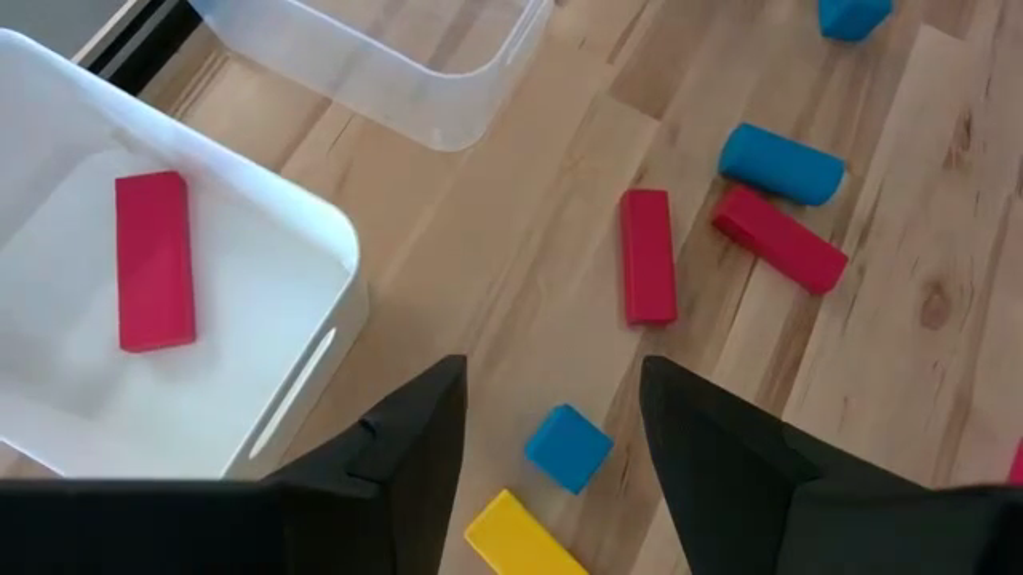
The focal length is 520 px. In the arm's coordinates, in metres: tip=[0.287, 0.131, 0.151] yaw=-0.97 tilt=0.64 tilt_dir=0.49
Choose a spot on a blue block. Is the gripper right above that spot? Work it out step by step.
Blue block: pixel (569, 446)
Going straight down, the gripper lands at: (511, 421)
Error right in the picture ~ 0.025 m
Error up in the picture ~ -0.013 m
Picture right, in the arm's axes = (cos(yaw), sin(yaw)) = (cos(-0.97), sin(-0.97)) = (0.565, -0.825)
Picture up, in the arm's axes = (-sin(yaw), cos(yaw)) = (0.825, 0.565)
Move = error right * picture right + error up * picture up = 0.025 * (0.565, -0.825) + (-0.013) * (0.825, 0.565) = (0.003, -0.028) m
Target = tip + move = (0.287, 0.131) + (0.003, -0.028) = (0.290, 0.103) m
Distance to move = sqrt(0.003**2 + (-0.028)**2) = 0.028 m
Lined up (within 0.02 m)? 0.028 >= 0.02, so no
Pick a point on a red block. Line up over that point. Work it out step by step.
Red block: pixel (154, 249)
Going straight down, the gripper lands at: (511, 421)
Error right in the picture ~ -0.182 m
Error up in the picture ~ 0.082 m
Picture right, in the arm's axes = (cos(yaw), sin(yaw)) = (cos(-0.97), sin(-0.97)) = (0.565, -0.825)
Picture up, in the arm's axes = (-sin(yaw), cos(yaw)) = (0.825, 0.565)
Move = error right * picture right + error up * picture up = -0.182 * (0.565, -0.825) + 0.082 * (0.825, 0.565) = (-0.035, 0.196) m
Target = tip + move = (0.287, 0.131) + (-0.035, 0.196) = (0.252, 0.327) m
Distance to move = sqrt((-0.035)**2 + 0.196**2) = 0.199 m
Lined up before moving (within 0.02 m)? 0.199 >= 0.02, so no
